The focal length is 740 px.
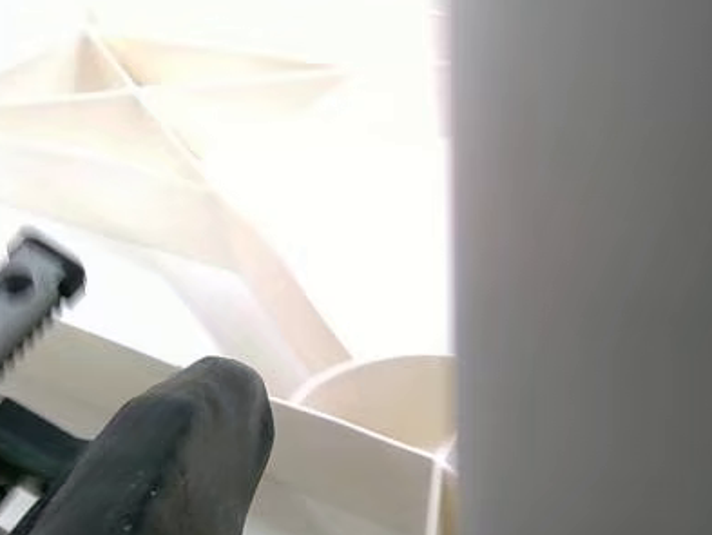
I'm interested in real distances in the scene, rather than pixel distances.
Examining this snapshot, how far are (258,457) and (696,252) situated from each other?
0.225 ft

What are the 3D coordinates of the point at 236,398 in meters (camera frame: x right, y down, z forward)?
(-0.015, 0.017, 0.096)

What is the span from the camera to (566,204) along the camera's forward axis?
0.057 metres

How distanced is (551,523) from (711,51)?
0.151 feet

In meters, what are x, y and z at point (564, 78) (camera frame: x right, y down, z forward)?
(0.015, -0.014, 0.054)

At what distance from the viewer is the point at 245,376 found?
0.107m

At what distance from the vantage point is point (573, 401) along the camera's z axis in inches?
2.50

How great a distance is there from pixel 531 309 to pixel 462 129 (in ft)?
0.053

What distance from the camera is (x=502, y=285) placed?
63 mm

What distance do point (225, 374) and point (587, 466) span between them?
0.174 feet

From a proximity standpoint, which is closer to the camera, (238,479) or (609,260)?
(609,260)

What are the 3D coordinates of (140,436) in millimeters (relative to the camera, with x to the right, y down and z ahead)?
(-22, 17, 76)

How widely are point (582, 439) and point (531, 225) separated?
0.81 inches

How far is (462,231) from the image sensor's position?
65 millimetres

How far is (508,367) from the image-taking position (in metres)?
0.066

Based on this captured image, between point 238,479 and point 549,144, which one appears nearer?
point 549,144

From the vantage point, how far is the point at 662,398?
0.059 meters

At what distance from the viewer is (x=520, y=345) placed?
64mm

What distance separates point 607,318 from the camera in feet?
0.192
